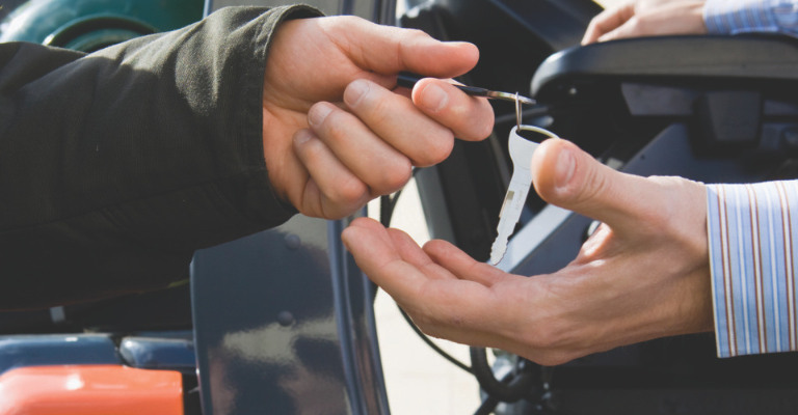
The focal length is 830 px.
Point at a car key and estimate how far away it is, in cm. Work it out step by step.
Position in the image: (515, 187)
Opposite edges: (497, 264), (531, 126)
Size in pixels = √((531 − 497)² + (264 − 126)²) = 142 px
Physical size ≈ 7.0 cm
Depth = focal length × physical size / size in pixels = 830 × 7.0 / 142 = 40.9 cm
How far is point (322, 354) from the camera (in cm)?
45.2
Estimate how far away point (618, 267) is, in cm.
38.6
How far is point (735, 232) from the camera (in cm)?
38.4
